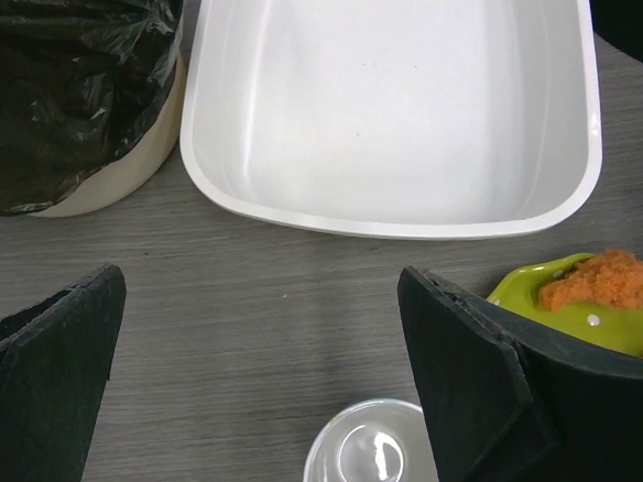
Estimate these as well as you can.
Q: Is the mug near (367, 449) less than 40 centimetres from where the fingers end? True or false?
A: True.
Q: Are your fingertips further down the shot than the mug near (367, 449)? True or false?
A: False.
